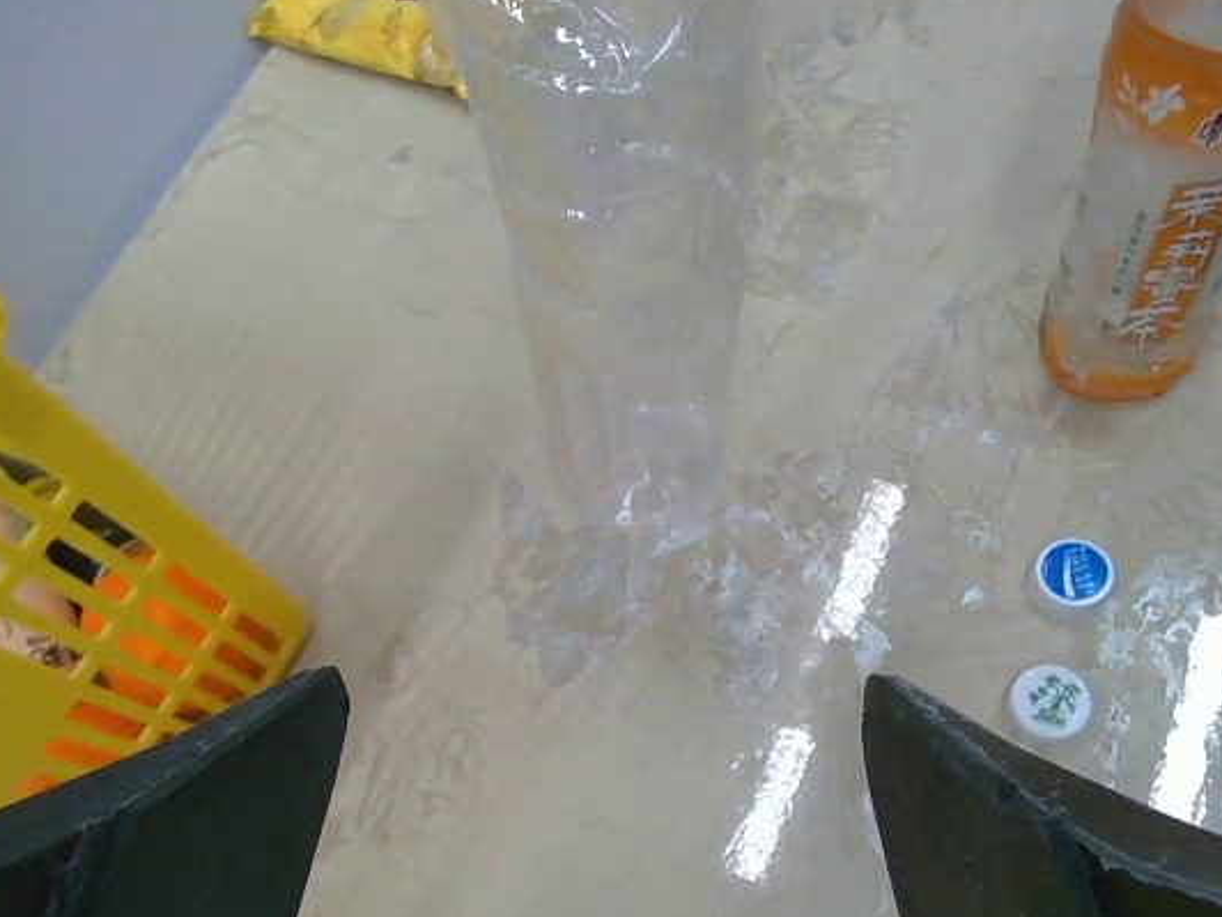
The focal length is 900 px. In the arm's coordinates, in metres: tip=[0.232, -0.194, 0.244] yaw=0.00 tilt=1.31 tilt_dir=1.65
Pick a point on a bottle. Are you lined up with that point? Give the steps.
Bottle: at (1218, 81)
Where the gripper would land, going straight down: (794, 863)
Gap right in the picture ≈ 0.153 m
Gap up in the picture ≈ 0.180 m
Picture right, in the arm's axes = (cos(yaw), sin(yaw)) = (cos(0.00), sin(0.00)) = (1.000, 0.000)
Picture up, in the arm's axes = (-sin(yaw), cos(yaw)) = (0.000, 1.000)
Move = gap right * picture right + gap up * picture up = 0.153 * (1.000, 0.000) + 0.180 * (0.000, 1.000) = (0.153, 0.180) m
Goal = tip + move = (0.232, -0.194) + (0.153, 0.180) = (0.385, -0.014) m
Length of the move = sqrt(0.153^2 + 0.180^2) = 0.236 m
Lined up (within 0.02 m)? 0.236 >= 0.02, so no
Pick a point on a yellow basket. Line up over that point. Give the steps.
Yellow basket: at (171, 630)
Where the gripper would land, going straight down: (794, 863)
Gap right in the picture ≈ -0.229 m
Gap up in the picture ≈ 0.084 m
Picture right, in the arm's axes = (cos(yaw), sin(yaw)) = (cos(0.00), sin(0.00)) = (1.000, 0.000)
Picture up, in the arm's axes = (-sin(yaw), cos(yaw)) = (0.000, 1.000)
Move = gap right * picture right + gap up * picture up = -0.229 * (1.000, 0.000) + 0.084 * (0.000, 1.000) = (-0.229, 0.084) m
Goal = tip + move = (0.232, -0.194) + (-0.229, 0.084) = (0.003, -0.110) m
Length of the move = sqrt((-0.229)^2 + 0.084^2) = 0.244 m
Lined up already (within 0.02 m)? 0.244 >= 0.02, so no
